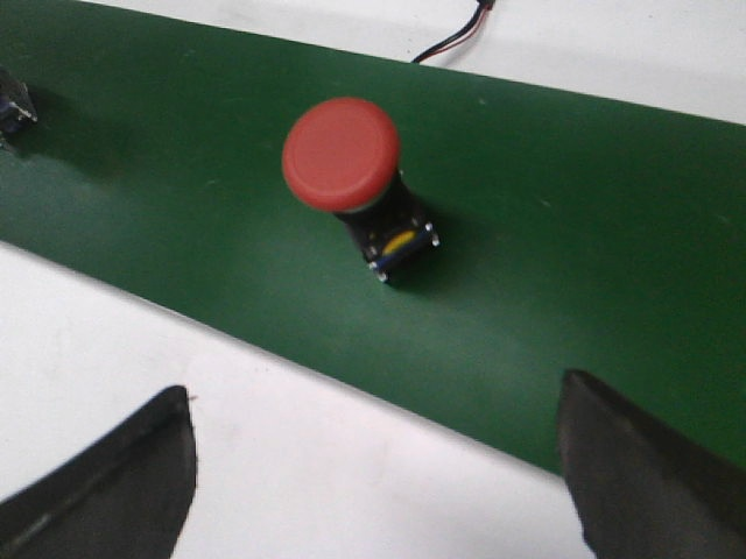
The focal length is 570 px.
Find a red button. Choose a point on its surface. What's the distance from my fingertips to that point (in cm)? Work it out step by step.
Where the fingertips would meet: at (384, 423), depth ≈ 11.7 cm
Red button: at (340, 154), depth ≈ 17.4 cm
Forward = object depth - fingertip depth = 17.4 - 11.7 = 5.7 cm
Right of the fingertips ≈ -1.2 cm
Down from the fingertips ≈ -6.6 cm
Straight-line distance = √(forward² + right² + down²) = √(5.7² + (-1.2)² + (-6.6)²) = 8.8 cm
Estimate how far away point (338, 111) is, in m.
0.179
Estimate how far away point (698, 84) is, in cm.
30.6
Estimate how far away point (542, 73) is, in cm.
33.1
